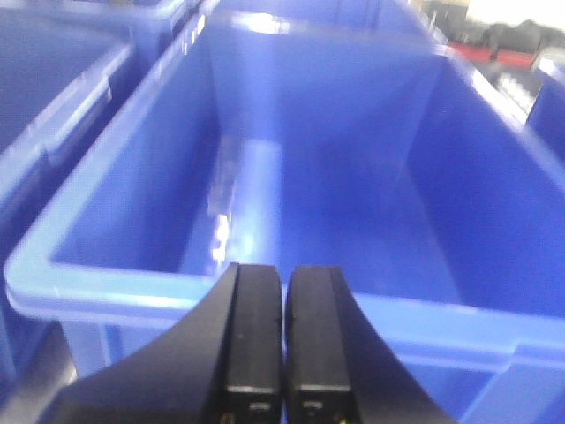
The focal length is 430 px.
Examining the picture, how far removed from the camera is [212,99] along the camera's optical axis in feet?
2.01

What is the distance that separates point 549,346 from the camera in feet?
0.68

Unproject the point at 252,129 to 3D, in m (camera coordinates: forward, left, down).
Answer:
(0.649, 0.030, -0.095)

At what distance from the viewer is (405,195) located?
59.1 cm

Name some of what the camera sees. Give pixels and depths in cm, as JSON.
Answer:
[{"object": "blue bin", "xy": [264, 168], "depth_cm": 60.6}]

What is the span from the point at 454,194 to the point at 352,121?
19.6cm

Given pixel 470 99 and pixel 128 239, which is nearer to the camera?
pixel 128 239

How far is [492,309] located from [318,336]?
1.204 ft

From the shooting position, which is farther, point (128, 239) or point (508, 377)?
point (128, 239)

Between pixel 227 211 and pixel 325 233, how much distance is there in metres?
0.12

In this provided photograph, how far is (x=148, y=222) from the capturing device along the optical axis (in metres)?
0.38

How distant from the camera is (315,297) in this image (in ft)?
0.34

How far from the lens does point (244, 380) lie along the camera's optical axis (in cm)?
7.9

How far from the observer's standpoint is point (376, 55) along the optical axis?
1.932ft

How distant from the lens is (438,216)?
52.7 cm

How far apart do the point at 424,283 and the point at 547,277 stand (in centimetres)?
13.9

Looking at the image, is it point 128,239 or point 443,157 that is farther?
point 443,157

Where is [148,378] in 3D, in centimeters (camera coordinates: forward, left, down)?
(6.8, 1.9, 2.9)
